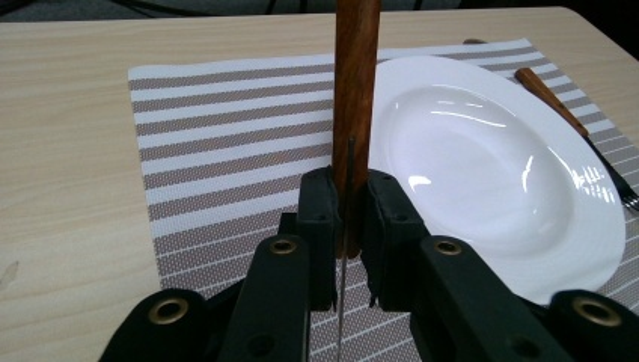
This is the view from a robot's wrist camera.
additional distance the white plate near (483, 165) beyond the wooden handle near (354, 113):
177 mm
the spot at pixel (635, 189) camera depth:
294 mm
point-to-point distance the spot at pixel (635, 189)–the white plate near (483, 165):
159 mm
